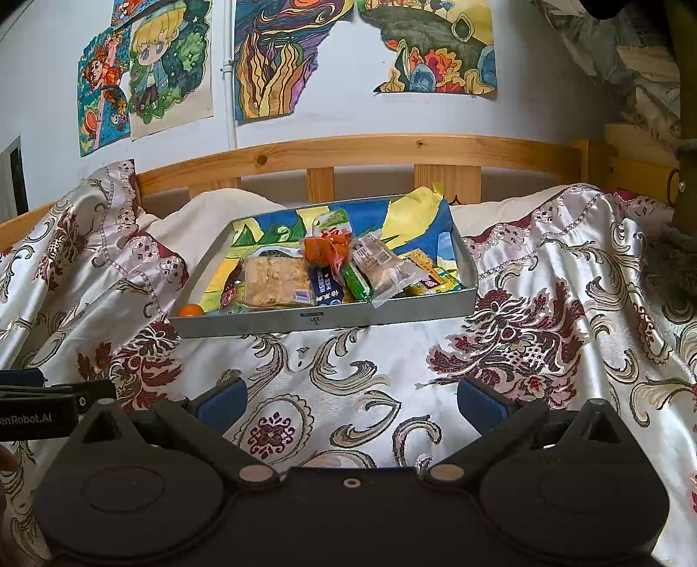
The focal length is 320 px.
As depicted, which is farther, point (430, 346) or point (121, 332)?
point (121, 332)

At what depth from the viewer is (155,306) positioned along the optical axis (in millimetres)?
406

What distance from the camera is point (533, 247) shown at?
0.36m

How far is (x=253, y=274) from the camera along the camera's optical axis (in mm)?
365

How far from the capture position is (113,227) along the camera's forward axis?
0.47m

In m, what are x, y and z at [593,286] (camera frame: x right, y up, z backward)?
(0.239, 0.014, -0.257)

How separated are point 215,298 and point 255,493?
1.326ft

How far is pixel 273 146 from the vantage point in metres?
0.53

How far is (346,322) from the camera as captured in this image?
0.33 meters

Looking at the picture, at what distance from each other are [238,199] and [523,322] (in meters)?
0.50

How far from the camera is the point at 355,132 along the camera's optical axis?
1.852ft

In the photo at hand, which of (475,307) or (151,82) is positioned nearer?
(475,307)

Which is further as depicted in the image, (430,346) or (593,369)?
(430,346)

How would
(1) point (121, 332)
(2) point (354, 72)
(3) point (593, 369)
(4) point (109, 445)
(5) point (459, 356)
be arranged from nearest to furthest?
(4) point (109, 445) < (3) point (593, 369) < (5) point (459, 356) < (1) point (121, 332) < (2) point (354, 72)

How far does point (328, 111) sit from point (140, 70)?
0.52 metres

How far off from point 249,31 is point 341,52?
21.0 cm

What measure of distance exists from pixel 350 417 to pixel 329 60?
0.61 metres

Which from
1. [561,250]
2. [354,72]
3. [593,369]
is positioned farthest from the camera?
[354,72]

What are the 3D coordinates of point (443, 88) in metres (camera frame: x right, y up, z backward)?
(0.172, 0.398, -0.502)

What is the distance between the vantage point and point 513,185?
50.9cm

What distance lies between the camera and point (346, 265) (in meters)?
0.36

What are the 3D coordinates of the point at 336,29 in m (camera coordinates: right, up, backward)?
(-0.032, 0.525, -0.469)

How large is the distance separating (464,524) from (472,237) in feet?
1.36
